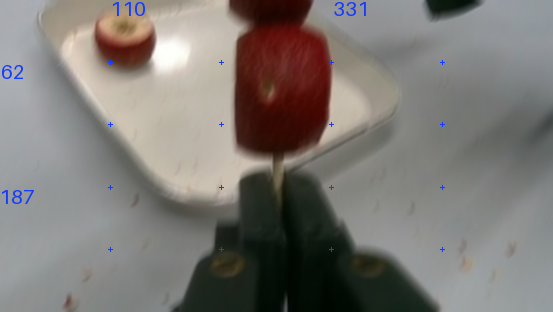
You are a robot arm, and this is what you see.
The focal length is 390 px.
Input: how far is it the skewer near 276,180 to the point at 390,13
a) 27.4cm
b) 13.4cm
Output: a)
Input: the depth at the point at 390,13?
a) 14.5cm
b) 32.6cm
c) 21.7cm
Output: b)
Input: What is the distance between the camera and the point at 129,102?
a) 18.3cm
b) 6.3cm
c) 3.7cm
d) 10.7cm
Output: a)
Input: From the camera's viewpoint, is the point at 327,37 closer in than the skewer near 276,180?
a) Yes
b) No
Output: b)
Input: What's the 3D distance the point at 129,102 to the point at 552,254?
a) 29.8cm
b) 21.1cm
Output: b)
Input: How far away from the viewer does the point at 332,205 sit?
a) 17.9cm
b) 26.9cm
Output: a)
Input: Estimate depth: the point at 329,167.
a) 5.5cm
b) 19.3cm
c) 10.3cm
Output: b)
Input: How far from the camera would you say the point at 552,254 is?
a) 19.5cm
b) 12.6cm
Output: a)
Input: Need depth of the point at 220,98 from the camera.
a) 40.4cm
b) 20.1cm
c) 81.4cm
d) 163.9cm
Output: b)
